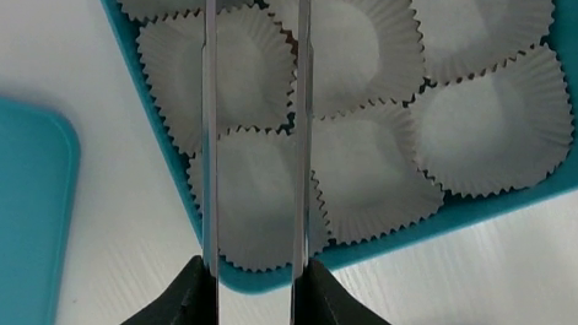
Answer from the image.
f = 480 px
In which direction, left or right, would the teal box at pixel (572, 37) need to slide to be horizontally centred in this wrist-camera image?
left
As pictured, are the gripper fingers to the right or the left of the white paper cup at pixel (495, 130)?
left
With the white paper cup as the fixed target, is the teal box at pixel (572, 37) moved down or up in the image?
down
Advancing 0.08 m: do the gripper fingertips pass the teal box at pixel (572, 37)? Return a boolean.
false
